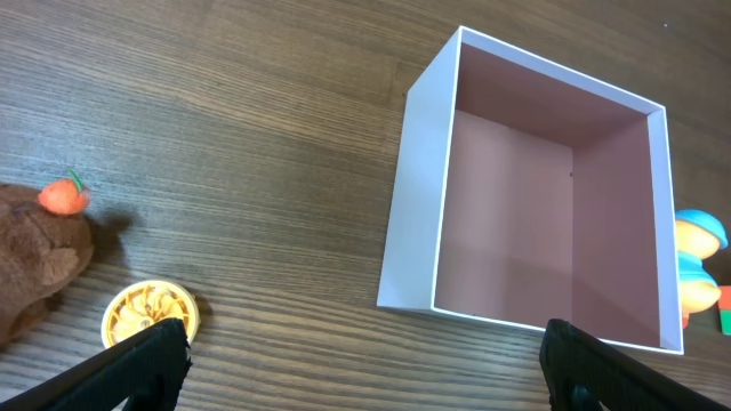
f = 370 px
How much distance separates the camera from the surface at 222,276? I need it in cm.
Answer:
I'd estimate 25.7 cm.
Say the depth of the surface at 563,236. I need it in cm.
Answer:
About 35.2 cm.
The surface at 514,148 is it farther from camera than the surface at 181,175? Return a boolean.
Answer:
True
distance camera the surface at 360,346
I need it in cm.
Answer:
27.4 cm, roughly.
How far do you reckon the surface at 201,54 is from the surface at 563,236? I need it in cm.
Answer:
About 35.6 cm apart.
Please report the distance between the lens and the surface at 201,54. I need it in cm.
Answer:
Roughly 28.8 cm.
Estimate the camera's range to the surface at 165,85. I need it in cm.
Answer:
27.4 cm or so.
